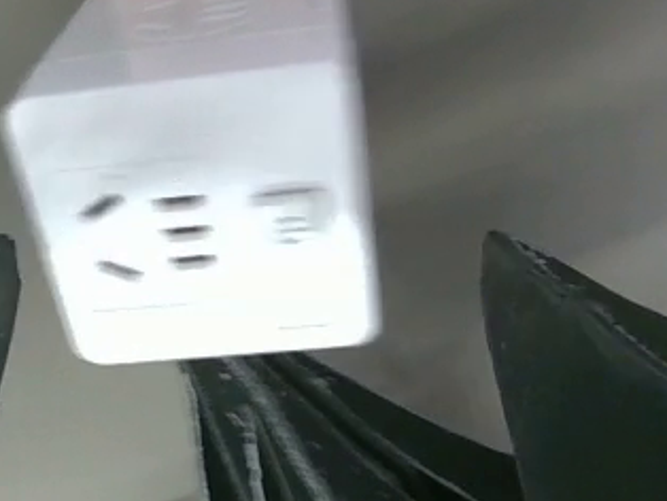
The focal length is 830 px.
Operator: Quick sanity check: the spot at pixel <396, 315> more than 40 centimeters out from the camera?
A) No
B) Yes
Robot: A) No
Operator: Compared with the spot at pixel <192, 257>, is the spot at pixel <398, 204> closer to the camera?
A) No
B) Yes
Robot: A) No
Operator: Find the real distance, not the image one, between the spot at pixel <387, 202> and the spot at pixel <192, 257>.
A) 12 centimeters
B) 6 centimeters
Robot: A) 12 centimeters
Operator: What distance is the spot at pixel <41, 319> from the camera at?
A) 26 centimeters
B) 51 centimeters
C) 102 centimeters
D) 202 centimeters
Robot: A) 26 centimeters
